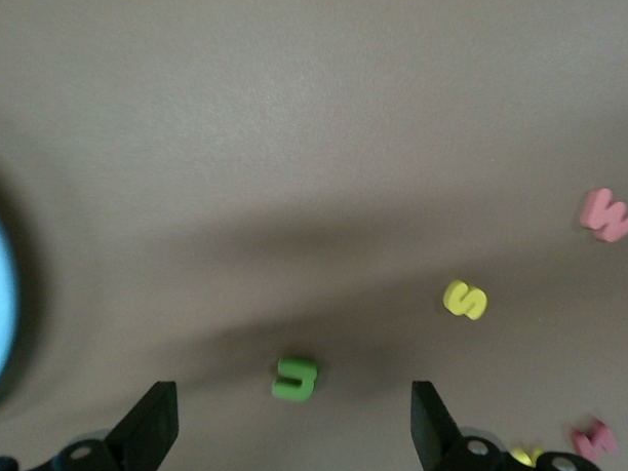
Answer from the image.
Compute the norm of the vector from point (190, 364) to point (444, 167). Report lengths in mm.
191
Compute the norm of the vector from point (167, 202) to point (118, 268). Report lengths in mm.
46
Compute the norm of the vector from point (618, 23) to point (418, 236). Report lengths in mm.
170
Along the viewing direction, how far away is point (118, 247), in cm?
22.2
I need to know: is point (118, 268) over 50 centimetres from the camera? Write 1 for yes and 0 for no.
0
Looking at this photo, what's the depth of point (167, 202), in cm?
22.1
